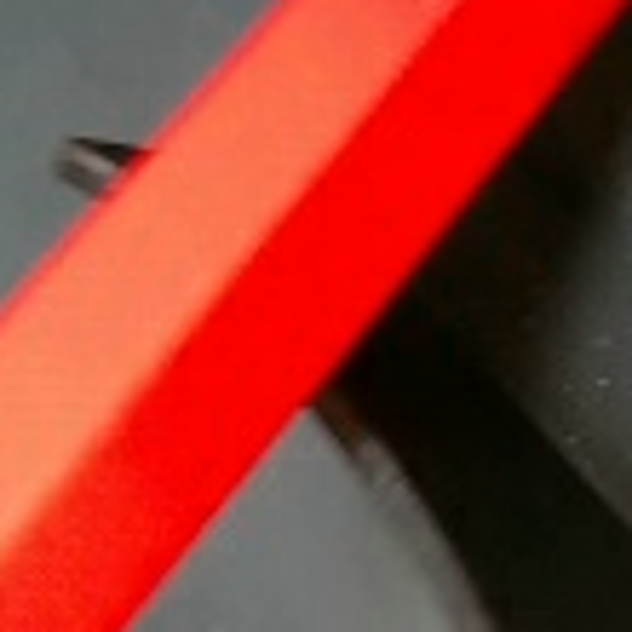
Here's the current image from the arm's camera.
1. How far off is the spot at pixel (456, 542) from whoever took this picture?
14.1 centimetres.
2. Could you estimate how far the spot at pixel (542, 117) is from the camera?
18.2 centimetres.
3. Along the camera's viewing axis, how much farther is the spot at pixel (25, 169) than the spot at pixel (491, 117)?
17.7 centimetres.
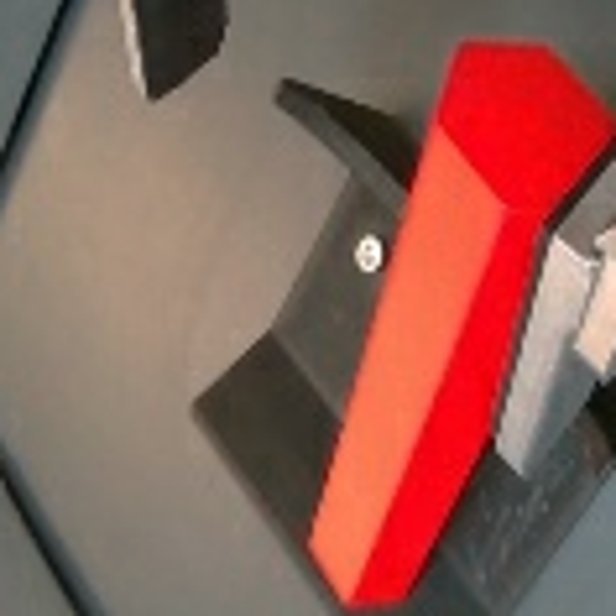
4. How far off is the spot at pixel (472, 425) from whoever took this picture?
20.5 centimetres.
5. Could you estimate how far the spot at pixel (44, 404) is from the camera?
39.1 centimetres.
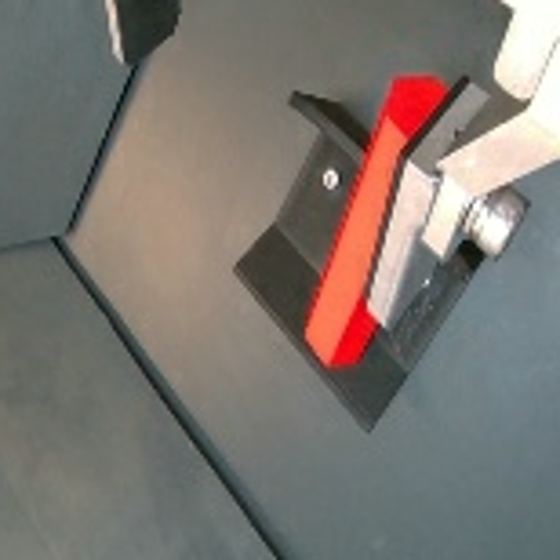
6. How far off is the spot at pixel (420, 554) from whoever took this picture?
39.1 centimetres.
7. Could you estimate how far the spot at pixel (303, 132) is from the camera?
39.3 centimetres.
